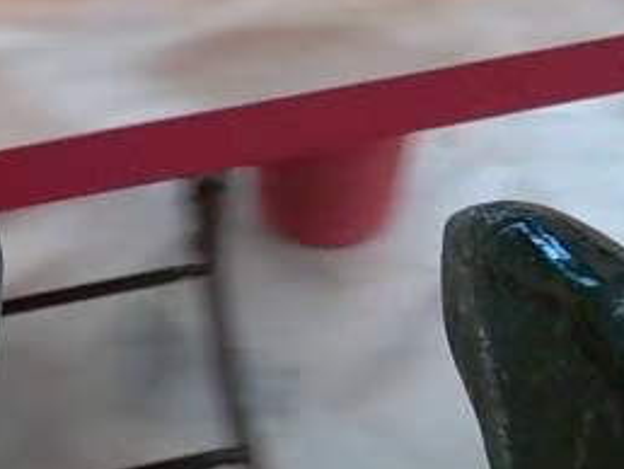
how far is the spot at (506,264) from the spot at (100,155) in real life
~14.9 centimetres.
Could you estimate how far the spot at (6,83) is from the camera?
~22.9 centimetres.
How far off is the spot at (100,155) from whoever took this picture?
~22.3 centimetres.
